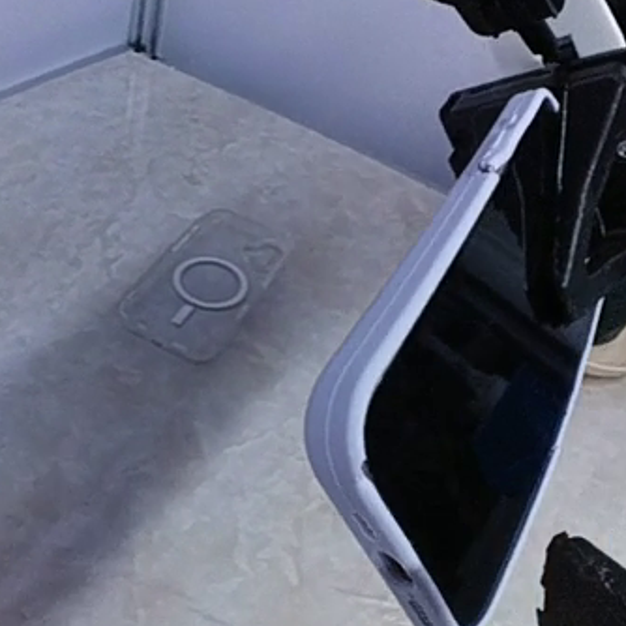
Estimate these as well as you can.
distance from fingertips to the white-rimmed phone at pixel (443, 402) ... 49 millimetres
